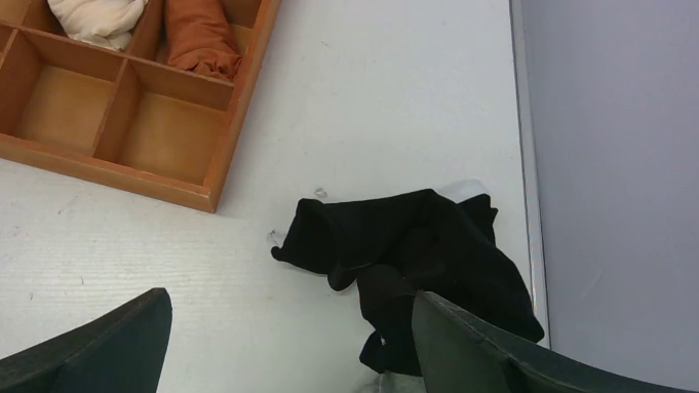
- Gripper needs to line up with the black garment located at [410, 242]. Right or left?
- right
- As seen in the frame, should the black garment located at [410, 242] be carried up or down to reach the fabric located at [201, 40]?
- up
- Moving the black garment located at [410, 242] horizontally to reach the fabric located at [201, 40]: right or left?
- left
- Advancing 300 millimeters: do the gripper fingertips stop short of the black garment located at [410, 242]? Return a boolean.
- false
